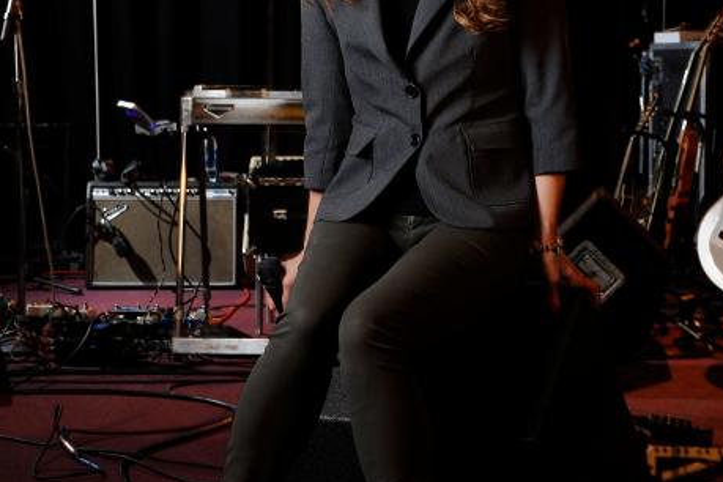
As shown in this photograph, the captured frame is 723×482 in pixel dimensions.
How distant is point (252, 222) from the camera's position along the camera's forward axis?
478cm

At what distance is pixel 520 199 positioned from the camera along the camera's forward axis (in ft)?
6.48

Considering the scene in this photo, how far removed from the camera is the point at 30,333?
160 inches

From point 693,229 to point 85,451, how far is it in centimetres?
312

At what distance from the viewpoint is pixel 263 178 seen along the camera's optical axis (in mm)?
4792

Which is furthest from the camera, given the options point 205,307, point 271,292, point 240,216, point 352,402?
point 240,216

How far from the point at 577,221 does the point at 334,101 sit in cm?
167

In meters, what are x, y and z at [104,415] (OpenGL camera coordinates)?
(-0.71, -0.48, -3.33)

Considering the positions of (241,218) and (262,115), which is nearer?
(262,115)

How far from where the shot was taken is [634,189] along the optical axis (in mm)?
5413

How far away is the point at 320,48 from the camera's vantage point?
2086 millimetres

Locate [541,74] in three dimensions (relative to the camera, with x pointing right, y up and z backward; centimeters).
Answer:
(31, 29, -200)

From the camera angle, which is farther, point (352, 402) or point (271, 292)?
point (271, 292)

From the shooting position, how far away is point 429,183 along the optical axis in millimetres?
1951

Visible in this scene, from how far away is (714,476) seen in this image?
8.82ft

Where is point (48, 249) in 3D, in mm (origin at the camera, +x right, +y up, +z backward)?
(-1407, -34, -5356)

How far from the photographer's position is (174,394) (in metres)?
3.51

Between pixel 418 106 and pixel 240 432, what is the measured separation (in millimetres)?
610

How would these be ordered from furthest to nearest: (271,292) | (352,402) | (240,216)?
(240,216), (271,292), (352,402)

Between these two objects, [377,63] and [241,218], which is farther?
[241,218]

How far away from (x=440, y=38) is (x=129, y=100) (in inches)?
180

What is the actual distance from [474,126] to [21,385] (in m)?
2.20

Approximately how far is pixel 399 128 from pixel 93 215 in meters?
3.53
